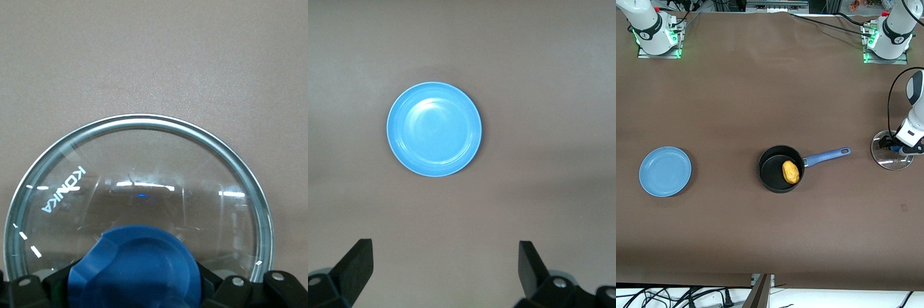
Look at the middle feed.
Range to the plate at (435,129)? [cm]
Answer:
Roughly 53.6 cm
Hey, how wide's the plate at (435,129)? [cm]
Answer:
Roughly 20.2 cm
